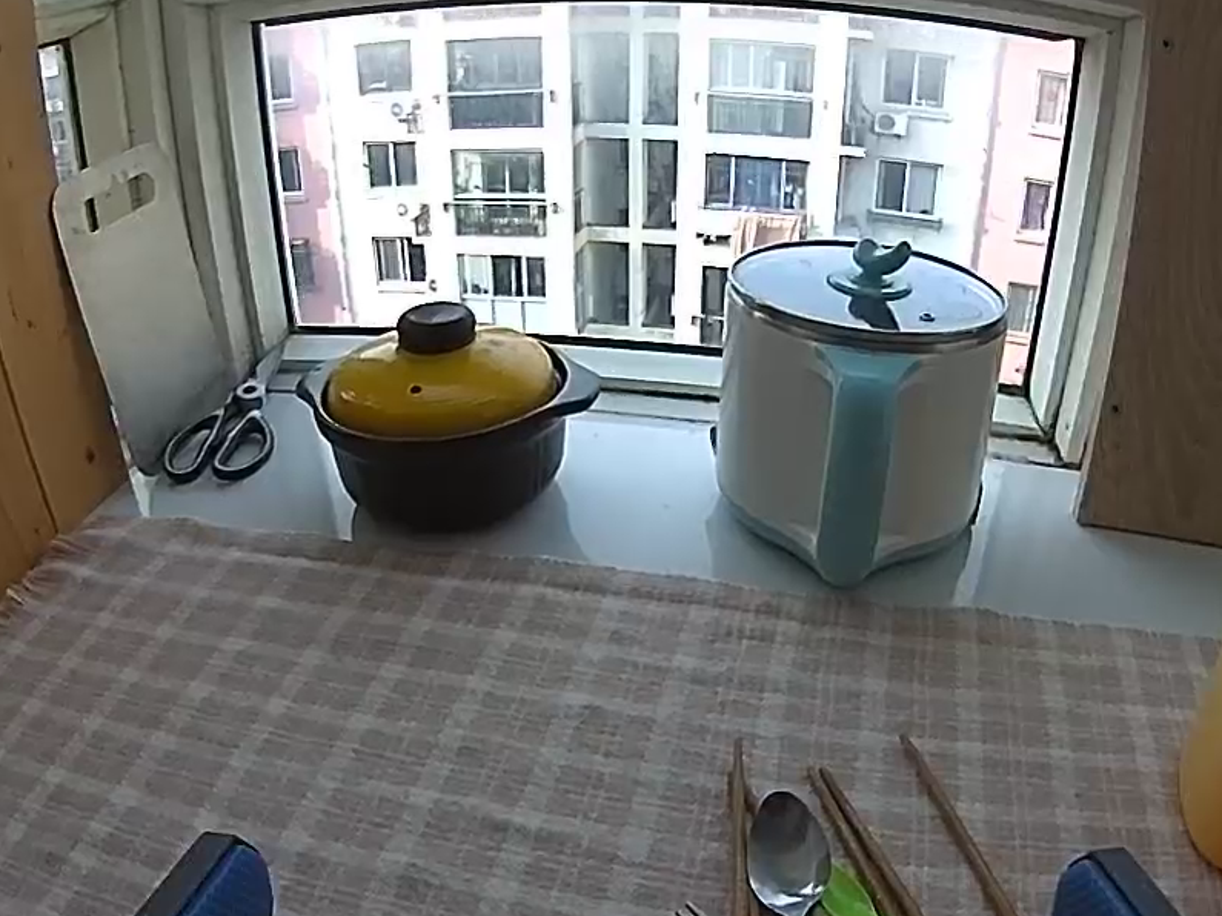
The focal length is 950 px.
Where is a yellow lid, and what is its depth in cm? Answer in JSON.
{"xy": [438, 375], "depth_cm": 54.3}
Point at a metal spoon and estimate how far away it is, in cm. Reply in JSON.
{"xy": [789, 847], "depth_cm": 37.0}
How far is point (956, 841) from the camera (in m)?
0.389
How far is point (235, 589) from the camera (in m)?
0.528
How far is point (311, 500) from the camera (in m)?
0.612
